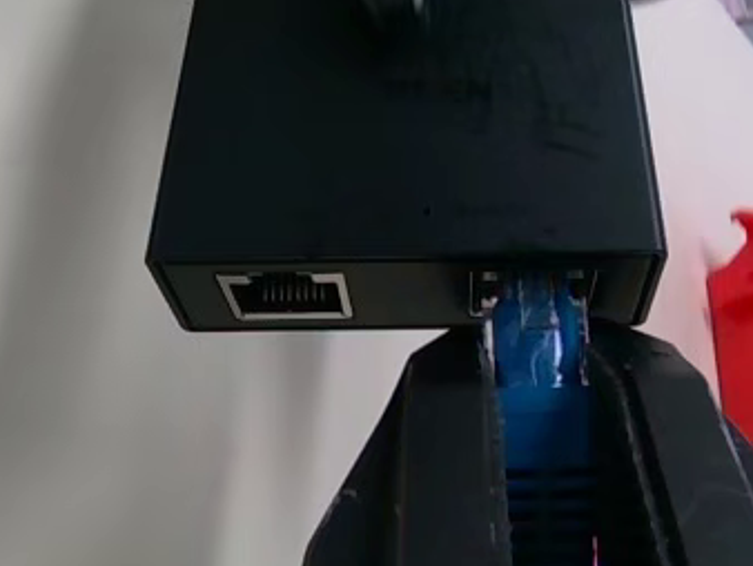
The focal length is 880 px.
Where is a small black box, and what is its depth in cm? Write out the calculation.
Pixel: (357, 170)
Opposite edges: (168, 148), (649, 141)
Apparent size = sqrt((649 - 168)**2 + (148 - 141)**2) = 481 px
True size ~ 6.0 cm
Distance from the camera = focal length * true size / apparent size = 880 * 6.0 / 481 = 11.0 cm
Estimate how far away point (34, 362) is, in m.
0.180
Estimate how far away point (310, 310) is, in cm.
11.2
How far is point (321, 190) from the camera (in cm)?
10.6
